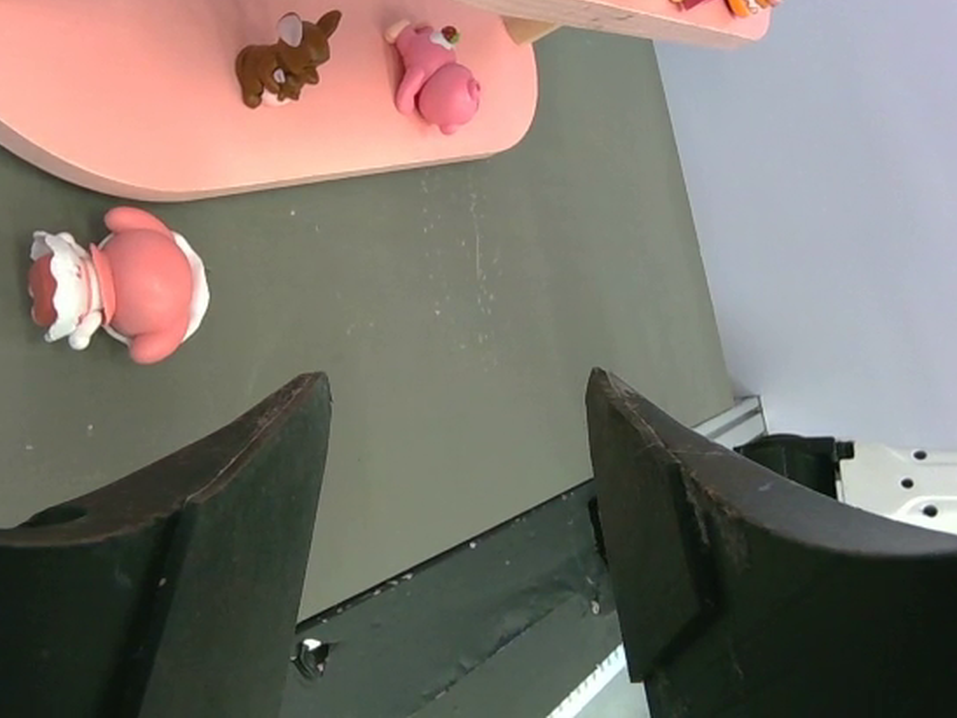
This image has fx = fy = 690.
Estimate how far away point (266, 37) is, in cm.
31.9
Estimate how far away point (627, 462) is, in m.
0.110
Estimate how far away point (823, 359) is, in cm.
73.6
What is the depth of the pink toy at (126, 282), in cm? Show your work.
Real span ≈ 6.3 cm
Endpoints: (33, 262), (207, 301)
Span in pixels = sqrt((207 - 33)^2 + (301 - 262)^2) = 178 px
Depth = focal length * real span / span in pixels = 690 * 6.3 / 178 = 24.4 cm
